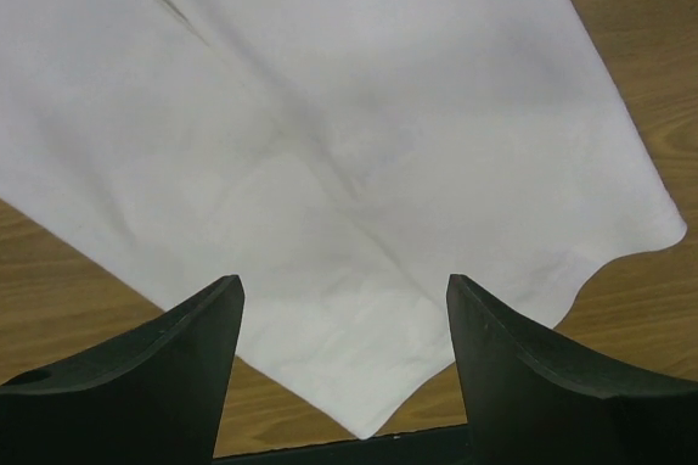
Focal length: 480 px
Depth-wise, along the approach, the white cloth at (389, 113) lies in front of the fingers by 0.098 m.
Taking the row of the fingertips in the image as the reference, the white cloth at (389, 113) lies above it.
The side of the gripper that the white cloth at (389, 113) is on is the right.
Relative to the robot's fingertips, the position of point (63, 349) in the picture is lower.
